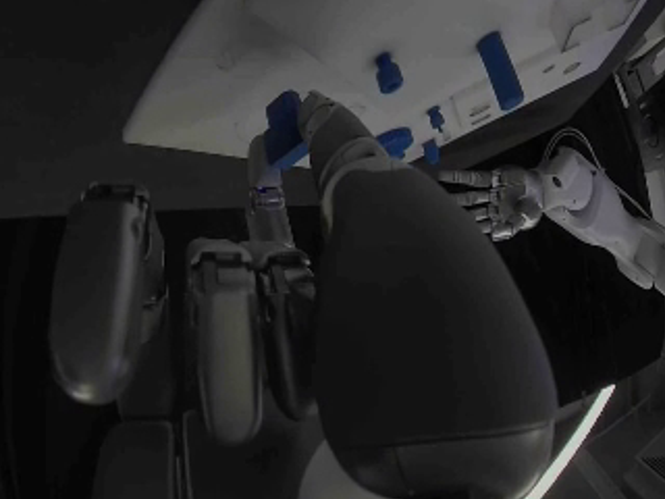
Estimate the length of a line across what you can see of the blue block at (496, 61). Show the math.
Real size ≈ 3.7 cm
Opposite edges: (487, 36), (514, 106)
Size in the image = √((514 − 487)² + (106 − 36)²) = 75 px
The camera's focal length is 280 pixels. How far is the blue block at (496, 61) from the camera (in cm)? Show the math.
Depth = focal length × real size / size in the image = 280 × 3.7 / 75 = 13.8 cm
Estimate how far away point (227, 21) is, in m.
0.104
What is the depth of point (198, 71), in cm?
12.3
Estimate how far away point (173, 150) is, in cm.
18.7
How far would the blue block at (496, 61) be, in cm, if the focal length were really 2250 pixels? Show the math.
Depth = focal length × real size / size in the image = 2250 × 3.7 / 75 = 111.0 cm
